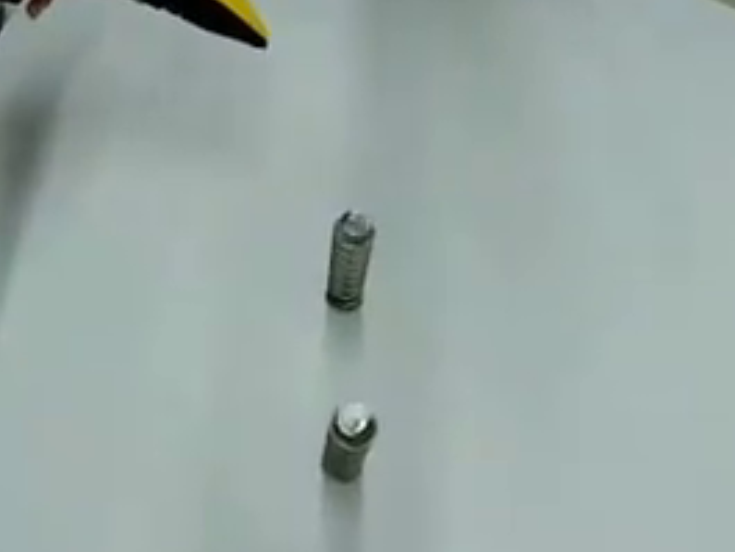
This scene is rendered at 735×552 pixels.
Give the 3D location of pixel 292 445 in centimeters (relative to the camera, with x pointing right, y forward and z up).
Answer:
(-3.0, 22.7, -6.7)

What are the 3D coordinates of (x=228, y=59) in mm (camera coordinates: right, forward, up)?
(-82, 349, 141)

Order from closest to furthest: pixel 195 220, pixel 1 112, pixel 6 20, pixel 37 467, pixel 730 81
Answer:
pixel 37 467
pixel 195 220
pixel 1 112
pixel 6 20
pixel 730 81

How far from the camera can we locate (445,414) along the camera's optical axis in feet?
0.794

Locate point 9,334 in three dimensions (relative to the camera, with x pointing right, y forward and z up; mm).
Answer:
(-166, 239, -18)

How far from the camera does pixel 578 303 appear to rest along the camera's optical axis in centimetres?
28.2

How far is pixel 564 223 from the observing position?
0.308m

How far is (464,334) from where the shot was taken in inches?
10.37

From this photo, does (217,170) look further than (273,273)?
Yes

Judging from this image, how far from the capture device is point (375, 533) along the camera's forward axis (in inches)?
8.35

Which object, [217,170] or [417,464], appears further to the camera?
[217,170]

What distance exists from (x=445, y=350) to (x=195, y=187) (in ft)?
0.487

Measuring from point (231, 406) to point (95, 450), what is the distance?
6.1 cm

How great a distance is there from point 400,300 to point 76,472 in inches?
6.32

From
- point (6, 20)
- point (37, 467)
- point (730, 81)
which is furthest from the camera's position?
point (730, 81)

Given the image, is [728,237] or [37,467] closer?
[37,467]

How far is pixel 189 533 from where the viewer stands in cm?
20.3

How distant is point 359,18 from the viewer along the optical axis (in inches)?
15.22

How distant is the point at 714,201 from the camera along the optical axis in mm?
344

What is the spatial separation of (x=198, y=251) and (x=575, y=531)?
21.2 centimetres

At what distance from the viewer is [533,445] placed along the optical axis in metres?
0.240

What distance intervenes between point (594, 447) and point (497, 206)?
0.434 ft

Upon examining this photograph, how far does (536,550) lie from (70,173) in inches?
11.70
